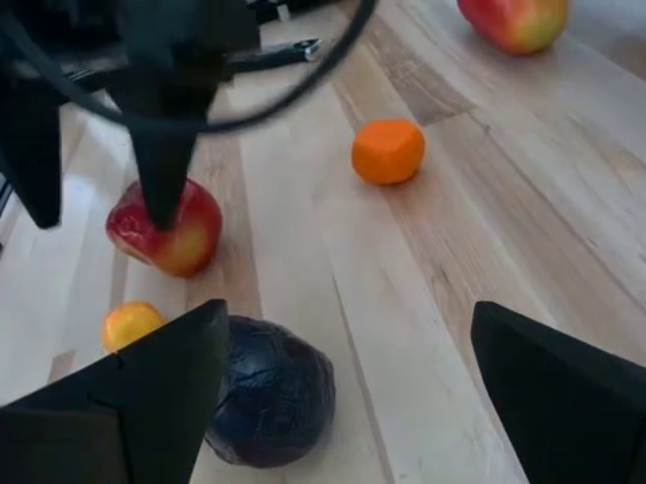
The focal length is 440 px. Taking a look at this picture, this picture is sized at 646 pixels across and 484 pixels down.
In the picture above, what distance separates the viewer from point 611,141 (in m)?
0.25

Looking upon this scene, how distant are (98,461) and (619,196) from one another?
0.828 ft

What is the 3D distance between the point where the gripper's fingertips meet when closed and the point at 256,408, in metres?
0.07

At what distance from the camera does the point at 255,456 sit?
0.508 feet

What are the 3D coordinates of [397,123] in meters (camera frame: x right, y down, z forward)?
(0.045, -0.072, 0.265)

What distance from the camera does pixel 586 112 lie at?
0.27 metres

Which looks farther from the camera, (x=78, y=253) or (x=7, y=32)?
(x=78, y=253)

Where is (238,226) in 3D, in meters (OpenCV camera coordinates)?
(-0.056, -0.010, 0.289)

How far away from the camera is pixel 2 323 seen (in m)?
0.29

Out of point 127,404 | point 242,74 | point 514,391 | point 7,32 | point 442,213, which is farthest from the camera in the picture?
point 242,74

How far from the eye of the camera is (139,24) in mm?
149

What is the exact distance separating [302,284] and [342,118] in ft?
0.50

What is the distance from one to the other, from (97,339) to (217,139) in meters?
0.19

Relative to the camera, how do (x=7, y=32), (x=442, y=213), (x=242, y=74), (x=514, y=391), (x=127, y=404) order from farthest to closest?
(x=242, y=74), (x=442, y=213), (x=7, y=32), (x=514, y=391), (x=127, y=404)

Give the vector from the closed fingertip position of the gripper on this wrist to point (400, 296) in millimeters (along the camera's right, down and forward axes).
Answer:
(31, 8, 112)

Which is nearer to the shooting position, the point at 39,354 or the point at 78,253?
the point at 39,354

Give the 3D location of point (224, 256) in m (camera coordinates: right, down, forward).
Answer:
(-0.062, 0.009, 0.274)

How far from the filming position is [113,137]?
1.388ft

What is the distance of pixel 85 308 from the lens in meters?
0.28

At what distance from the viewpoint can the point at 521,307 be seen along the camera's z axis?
0.20 meters

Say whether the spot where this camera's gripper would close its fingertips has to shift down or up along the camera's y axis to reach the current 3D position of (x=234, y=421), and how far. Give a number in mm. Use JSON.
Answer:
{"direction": "down", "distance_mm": 43}

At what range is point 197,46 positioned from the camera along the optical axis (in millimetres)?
154

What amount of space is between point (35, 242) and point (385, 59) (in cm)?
32.4

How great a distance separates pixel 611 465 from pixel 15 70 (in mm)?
277

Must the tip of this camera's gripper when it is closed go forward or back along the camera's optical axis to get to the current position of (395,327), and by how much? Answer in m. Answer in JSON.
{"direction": "forward", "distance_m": 0.102}

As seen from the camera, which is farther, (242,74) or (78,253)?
(242,74)
